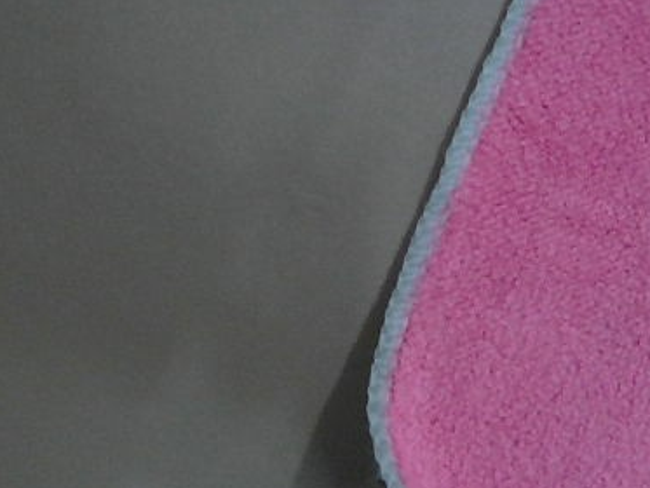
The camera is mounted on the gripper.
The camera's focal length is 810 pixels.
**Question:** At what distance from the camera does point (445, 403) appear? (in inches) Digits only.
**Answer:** 7.3

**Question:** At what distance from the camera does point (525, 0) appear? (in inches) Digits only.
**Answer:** 7.1

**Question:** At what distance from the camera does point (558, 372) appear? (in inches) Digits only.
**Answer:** 7.6

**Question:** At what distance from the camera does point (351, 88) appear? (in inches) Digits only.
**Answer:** 6.8

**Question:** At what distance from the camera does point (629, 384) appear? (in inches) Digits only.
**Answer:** 7.8

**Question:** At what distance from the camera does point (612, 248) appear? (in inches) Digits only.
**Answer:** 7.6

